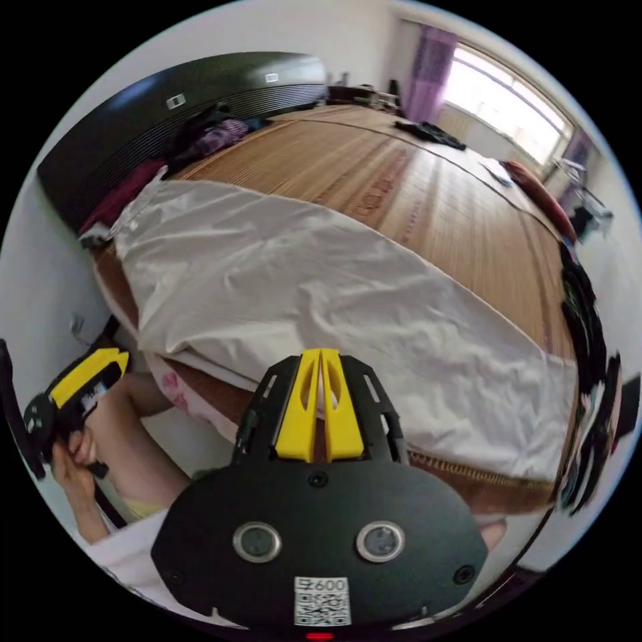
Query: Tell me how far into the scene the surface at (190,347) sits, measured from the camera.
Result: 41 cm
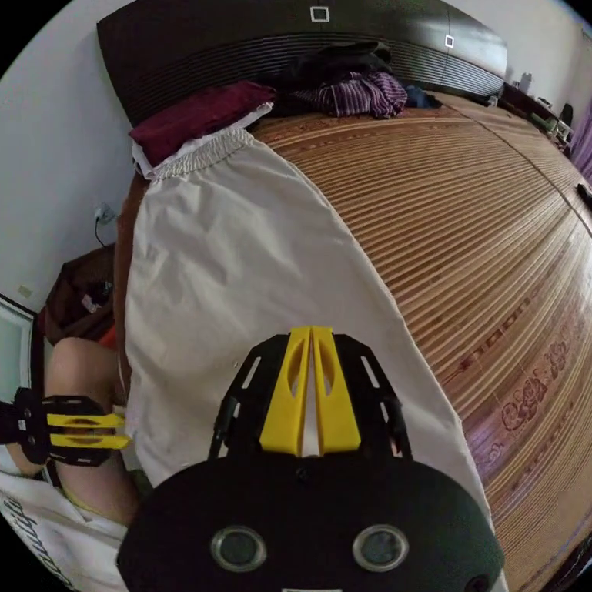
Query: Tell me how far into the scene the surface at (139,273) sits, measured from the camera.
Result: 45 cm
